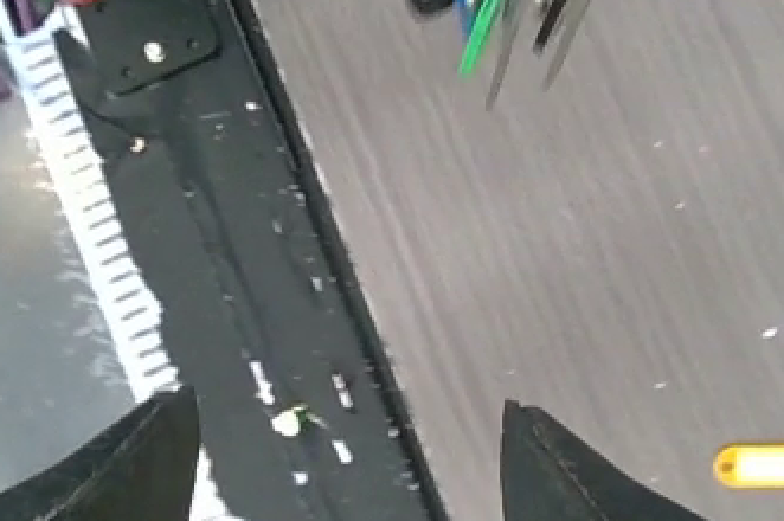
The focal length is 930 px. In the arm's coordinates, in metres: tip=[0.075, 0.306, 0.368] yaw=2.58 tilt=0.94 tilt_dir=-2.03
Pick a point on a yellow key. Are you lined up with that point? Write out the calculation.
Yellow key: at (773, 460)
Where the gripper would land if lowered vertically: (447, 380)
Offset right in the picture ≈ 0.167 m
Offset up in the picture ≈ -0.039 m
Picture right, in the arm's axes = (cos(yaw), sin(yaw)) = (cos(2.58), sin(2.58)) = (-0.846, 0.533)
Picture up, in the arm's axes = (-sin(yaw), cos(yaw)) = (-0.533, -0.846)
Move = offset right · picture right + offset up · picture up = 0.167 · (-0.846, 0.533) + (-0.039) · (-0.533, -0.846) = (-0.120, 0.122) m
Target = tip + move = (0.075, 0.306) + (-0.120, 0.122) = (-0.045, 0.428) m
Distance to move = √((-0.120)² + 0.122²) = 0.171 m
Lined up (within 0.02 m)? 0.171 ≥ 0.02, so no
